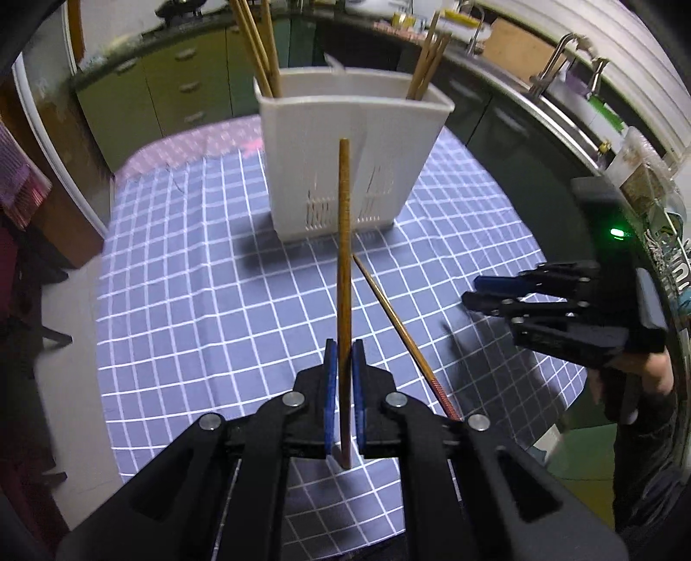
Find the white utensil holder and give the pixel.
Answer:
[354,160]

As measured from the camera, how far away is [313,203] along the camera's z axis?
0.732ft

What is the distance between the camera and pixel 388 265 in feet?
0.898

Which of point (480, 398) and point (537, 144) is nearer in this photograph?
point (480, 398)

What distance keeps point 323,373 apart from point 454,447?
5.4 centimetres

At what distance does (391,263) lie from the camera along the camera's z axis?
27.5cm

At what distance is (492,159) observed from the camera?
697 mm

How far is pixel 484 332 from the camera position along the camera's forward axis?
25.5cm

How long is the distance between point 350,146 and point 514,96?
75.7 centimetres

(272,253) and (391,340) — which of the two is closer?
(391,340)

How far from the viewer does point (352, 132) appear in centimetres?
16.2

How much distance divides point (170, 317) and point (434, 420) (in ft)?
0.799

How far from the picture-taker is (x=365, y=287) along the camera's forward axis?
259mm

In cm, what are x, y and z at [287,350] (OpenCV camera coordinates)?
(-4.7, 5.8, 22.2)

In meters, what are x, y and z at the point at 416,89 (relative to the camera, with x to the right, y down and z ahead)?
(0.064, -0.168, 0.179)

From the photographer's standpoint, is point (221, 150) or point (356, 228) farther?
point (221, 150)

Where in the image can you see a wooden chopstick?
[344,259]

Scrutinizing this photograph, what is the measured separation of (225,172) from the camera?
0.305m

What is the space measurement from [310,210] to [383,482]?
0.821ft
